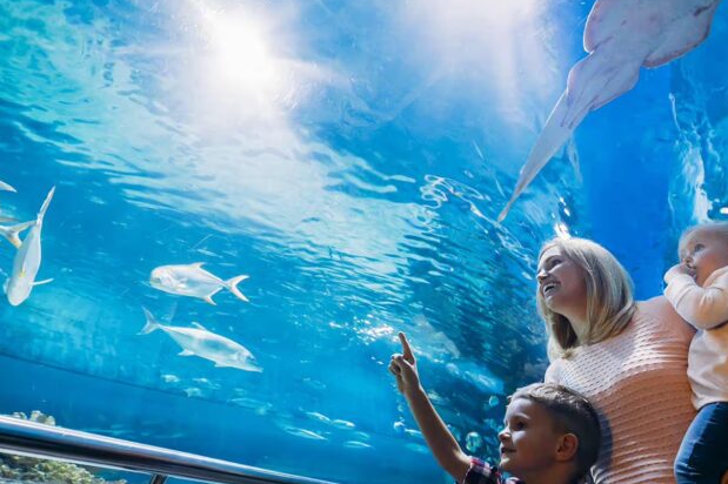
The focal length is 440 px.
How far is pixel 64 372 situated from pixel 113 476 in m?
30.4

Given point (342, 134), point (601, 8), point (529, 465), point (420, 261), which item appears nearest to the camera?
point (529, 465)

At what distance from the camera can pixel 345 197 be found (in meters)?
9.70

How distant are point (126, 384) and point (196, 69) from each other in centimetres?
3597

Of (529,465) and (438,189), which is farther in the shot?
(438,189)

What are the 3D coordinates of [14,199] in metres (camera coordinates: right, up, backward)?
(-11.57, 1.32, -15.30)

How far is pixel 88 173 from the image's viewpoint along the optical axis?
503 inches

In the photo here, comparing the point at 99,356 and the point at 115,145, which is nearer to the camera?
the point at 115,145

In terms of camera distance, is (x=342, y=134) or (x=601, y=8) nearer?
(x=601, y=8)

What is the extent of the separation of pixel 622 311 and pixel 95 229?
17.8m

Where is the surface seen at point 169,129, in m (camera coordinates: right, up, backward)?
(-3.93, 2.22, -9.42)

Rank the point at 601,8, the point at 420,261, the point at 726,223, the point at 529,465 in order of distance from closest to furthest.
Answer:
the point at 529,465
the point at 726,223
the point at 601,8
the point at 420,261

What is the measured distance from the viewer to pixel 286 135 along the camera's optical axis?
27.3ft

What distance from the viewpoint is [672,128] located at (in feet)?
22.7

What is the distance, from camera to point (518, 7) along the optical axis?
550 cm

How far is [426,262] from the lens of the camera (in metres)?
10.8

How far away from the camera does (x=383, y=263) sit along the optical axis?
1168 centimetres

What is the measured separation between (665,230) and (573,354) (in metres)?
8.07

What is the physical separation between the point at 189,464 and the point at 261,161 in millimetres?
8302

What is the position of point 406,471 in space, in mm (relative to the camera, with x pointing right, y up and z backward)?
(3975, -21318, -38839)

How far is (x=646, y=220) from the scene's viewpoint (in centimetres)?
805

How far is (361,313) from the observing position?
15686 mm

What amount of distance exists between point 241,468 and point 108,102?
9.56 metres
